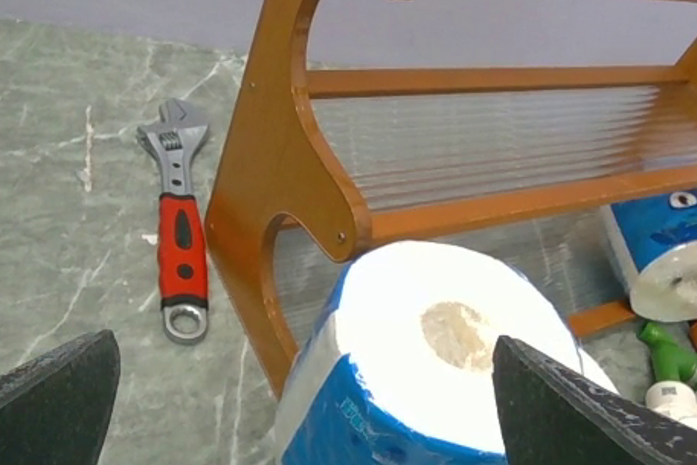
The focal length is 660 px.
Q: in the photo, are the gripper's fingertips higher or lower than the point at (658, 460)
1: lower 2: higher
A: 2
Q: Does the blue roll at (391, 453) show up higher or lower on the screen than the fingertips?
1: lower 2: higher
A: 1
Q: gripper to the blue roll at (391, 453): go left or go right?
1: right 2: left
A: 1
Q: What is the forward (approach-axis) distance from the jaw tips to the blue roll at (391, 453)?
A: 2.1 cm
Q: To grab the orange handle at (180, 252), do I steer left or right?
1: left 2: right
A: 1
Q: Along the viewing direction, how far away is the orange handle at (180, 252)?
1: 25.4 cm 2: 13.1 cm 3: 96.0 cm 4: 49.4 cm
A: 4
